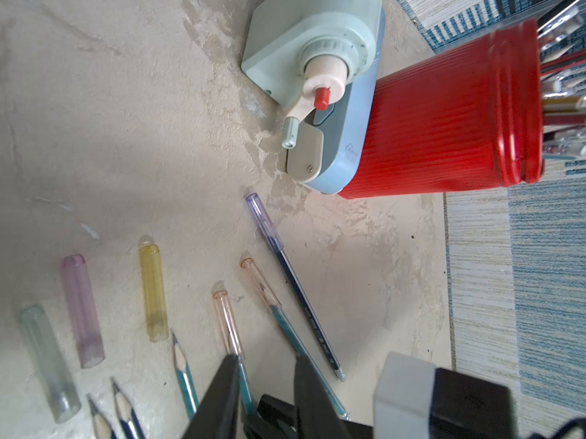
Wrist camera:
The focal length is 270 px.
Query: Find: distance between gripper tips and the blue pen at (259, 214).
Result: approximately 117 millimetres
